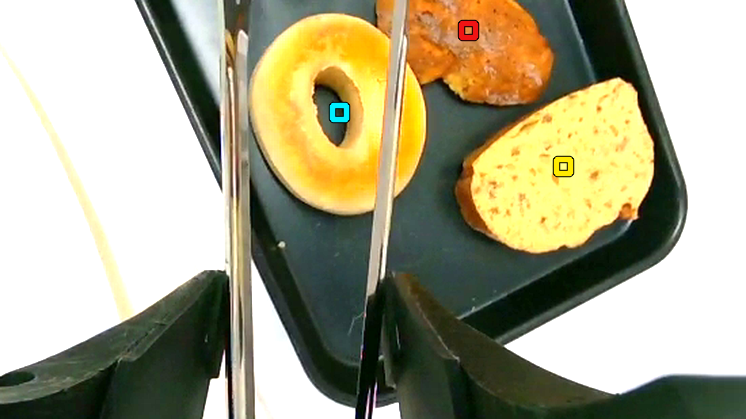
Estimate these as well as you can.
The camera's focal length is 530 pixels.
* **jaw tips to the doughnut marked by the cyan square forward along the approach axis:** 14.0 centimeters
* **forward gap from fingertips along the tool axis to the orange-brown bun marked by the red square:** 16.2 centimeters
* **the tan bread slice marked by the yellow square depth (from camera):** 28.6 centimeters
